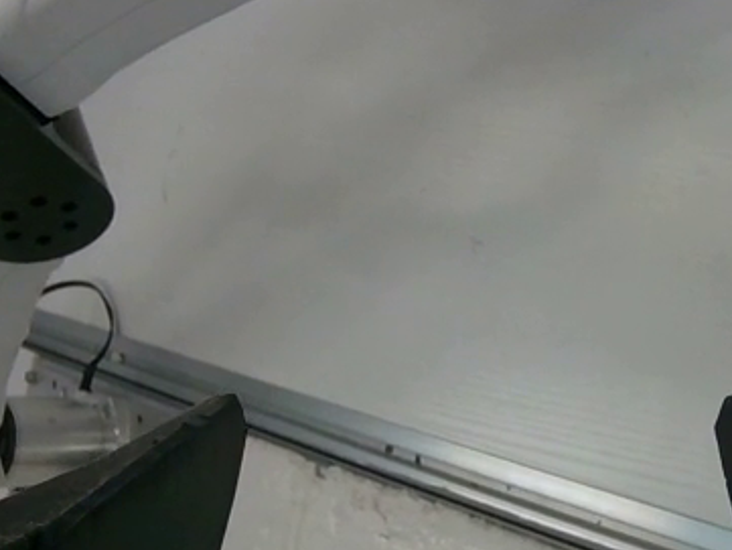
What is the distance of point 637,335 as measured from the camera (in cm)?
39.9

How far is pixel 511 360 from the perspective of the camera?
1.458 ft

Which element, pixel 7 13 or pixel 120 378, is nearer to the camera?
pixel 7 13

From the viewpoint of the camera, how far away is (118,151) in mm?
714

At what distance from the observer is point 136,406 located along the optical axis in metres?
0.641

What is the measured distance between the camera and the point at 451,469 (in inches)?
18.03

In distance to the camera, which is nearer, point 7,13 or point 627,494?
point 7,13

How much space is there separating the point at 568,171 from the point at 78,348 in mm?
462

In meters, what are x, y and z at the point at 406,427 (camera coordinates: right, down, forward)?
(0.025, 0.092, 0.483)

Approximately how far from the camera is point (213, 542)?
139mm

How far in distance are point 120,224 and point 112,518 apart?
623mm

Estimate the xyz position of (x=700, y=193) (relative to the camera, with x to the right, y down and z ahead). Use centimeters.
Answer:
(17.0, -4.2, 38.7)

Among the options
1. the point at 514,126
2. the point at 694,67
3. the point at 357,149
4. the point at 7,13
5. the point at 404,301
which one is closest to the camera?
the point at 7,13

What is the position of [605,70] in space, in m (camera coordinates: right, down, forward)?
(0.133, -0.114, 0.430)

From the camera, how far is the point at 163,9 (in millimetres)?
333

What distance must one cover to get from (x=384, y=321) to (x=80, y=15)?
254 millimetres

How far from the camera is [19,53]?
0.323m

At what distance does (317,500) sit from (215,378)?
0.130 m

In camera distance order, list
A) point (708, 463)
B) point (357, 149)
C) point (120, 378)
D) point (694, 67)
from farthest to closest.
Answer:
point (120, 378) → point (357, 149) → point (694, 67) → point (708, 463)

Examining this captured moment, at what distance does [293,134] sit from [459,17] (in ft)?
0.489

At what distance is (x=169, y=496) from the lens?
121 mm

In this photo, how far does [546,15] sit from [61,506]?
42.6cm

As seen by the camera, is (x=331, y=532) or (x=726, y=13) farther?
(x=331, y=532)
